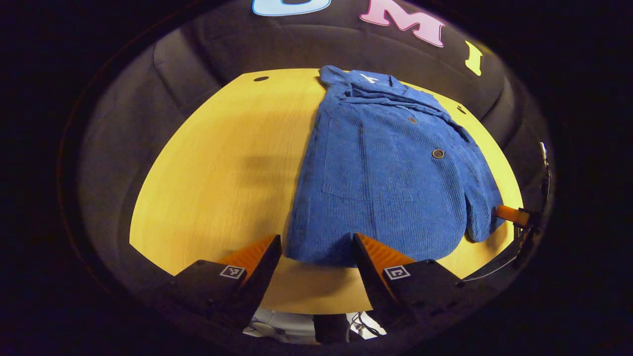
Question: i need the depth for the blue jacket at pixel x=390, y=168
Give it in m. Tell me briefly.
Answer: About 0.194 m.

Question: Point x=363, y=252 and the yellow wooden table at pixel x=222, y=173: which one is nearer to the camera? Tell me briefly.
Answer: Closer: point x=363, y=252

Question: Is point x=360, y=255 or is point x=386, y=153 the farther one from the camera? Tell me briefly.
Answer: Probably point x=386, y=153.

